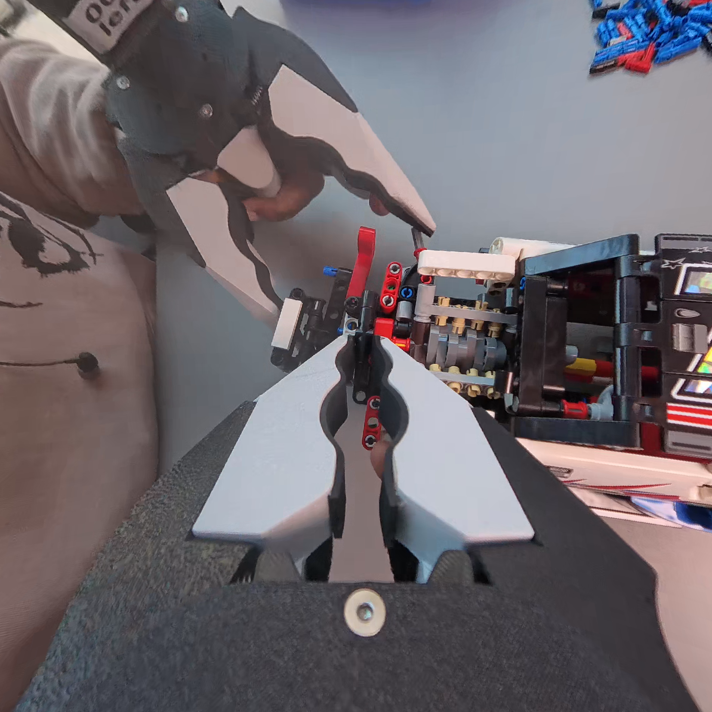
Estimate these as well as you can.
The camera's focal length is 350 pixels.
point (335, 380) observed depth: 10.5 cm
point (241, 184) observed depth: 19.0 cm
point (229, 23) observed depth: 16.5 cm
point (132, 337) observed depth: 28.8 cm
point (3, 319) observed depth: 22.6 cm
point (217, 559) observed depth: 5.9 cm
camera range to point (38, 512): 20.4 cm
